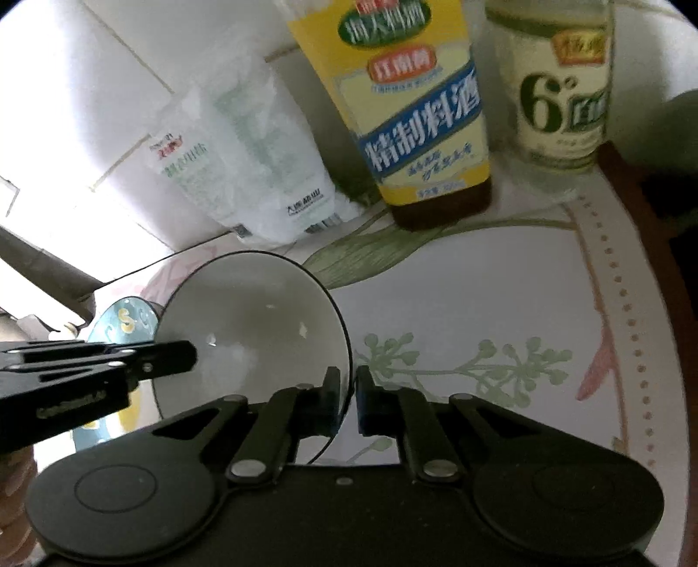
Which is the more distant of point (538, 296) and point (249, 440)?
Point (538, 296)
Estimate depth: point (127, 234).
300 mm
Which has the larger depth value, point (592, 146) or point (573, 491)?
Point (592, 146)
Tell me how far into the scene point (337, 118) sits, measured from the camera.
188 mm
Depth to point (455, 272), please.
193 mm
